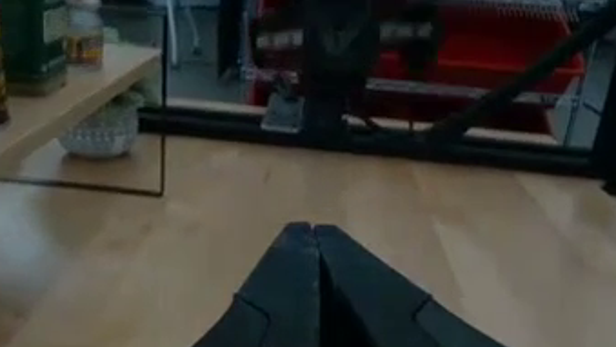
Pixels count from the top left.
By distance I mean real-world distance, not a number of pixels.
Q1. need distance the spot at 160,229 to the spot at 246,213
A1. 8.8 cm

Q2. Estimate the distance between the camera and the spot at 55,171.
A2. 61.2 cm

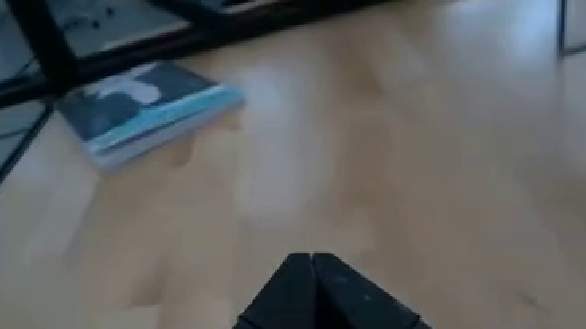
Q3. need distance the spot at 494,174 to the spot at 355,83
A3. 18.6 cm

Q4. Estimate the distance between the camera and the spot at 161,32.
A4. 73.7 cm

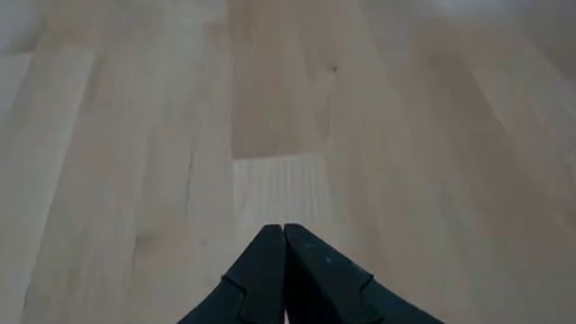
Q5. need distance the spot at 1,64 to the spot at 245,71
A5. 16.0 cm

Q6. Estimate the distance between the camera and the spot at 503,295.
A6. 16.2 cm

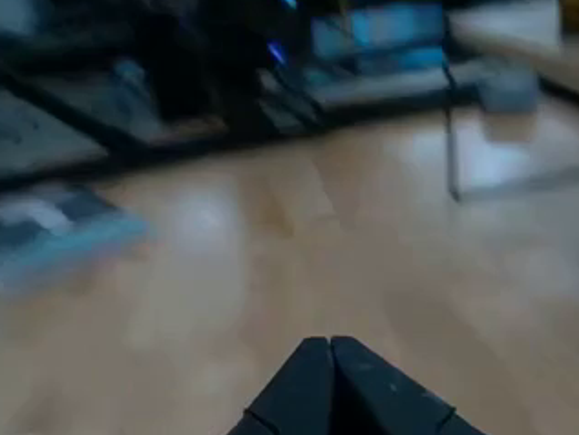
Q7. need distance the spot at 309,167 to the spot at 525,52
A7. 31.7 cm

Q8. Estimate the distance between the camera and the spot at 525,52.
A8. 34.7 cm

